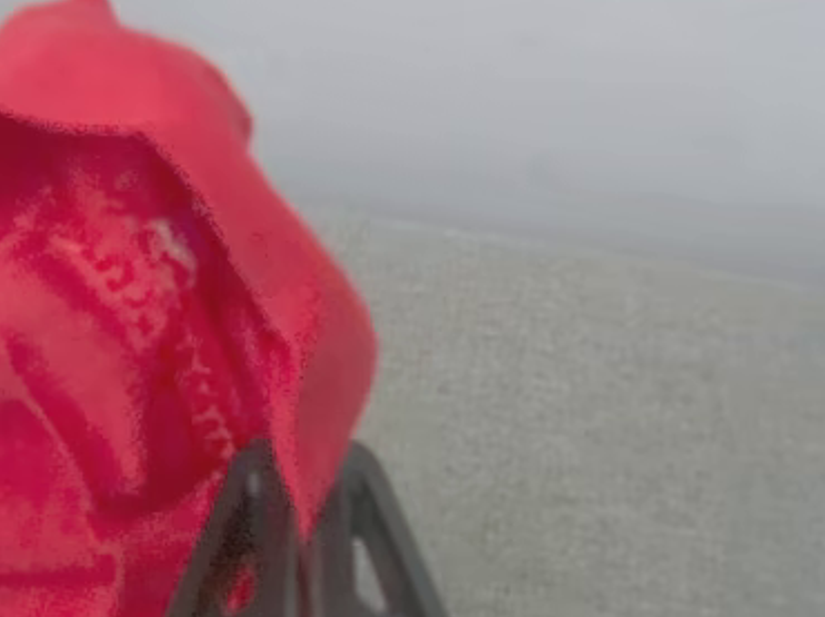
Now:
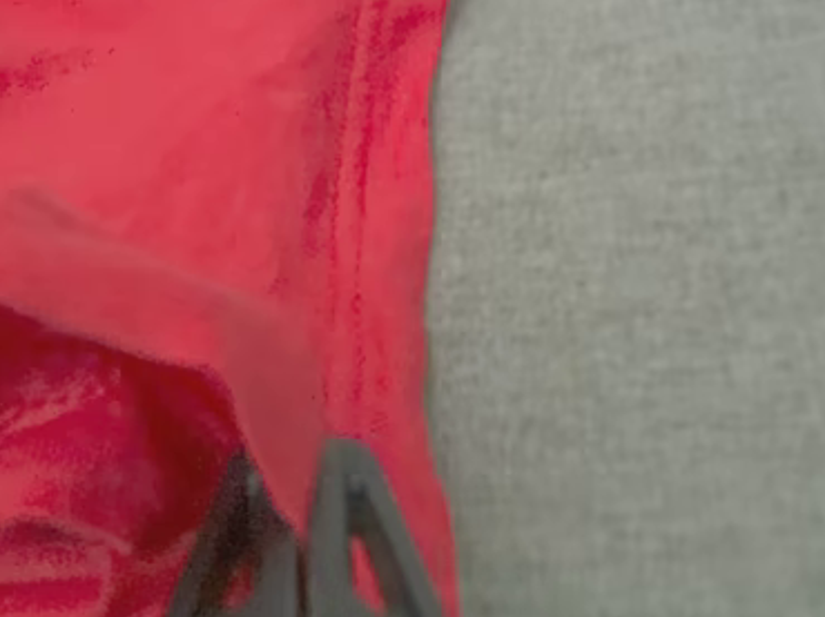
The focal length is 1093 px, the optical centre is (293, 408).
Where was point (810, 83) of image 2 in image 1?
[681, 560]
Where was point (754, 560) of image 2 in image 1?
out of view
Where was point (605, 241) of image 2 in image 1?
out of view
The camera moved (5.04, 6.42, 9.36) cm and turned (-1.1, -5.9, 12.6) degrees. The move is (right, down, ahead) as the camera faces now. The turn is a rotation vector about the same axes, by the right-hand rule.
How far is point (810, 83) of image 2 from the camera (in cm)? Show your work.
Same point in image 1: (681, 560)
Lens distortion: small
With the camera's turn undone = (681, 560) rotated by (1.1, 5.9, -12.6) degrees = (834, 440)
Disparity in y = 440 - 83 = 357 px
Pixels from centre = 440 - 408 = 32 px
Depth = (focal length * move down - pixels from centre * move ahead) / disparity = (1093 * 6.42 - 32 * 9.36) / 357 = (7017.06 - 299.52) / 357 = 6717.54 / 357 = 18.8 cm
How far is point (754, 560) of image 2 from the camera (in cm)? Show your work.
Same point in image 1: out of view, so can't triangulate
Estimated depth: about 14.2 cm
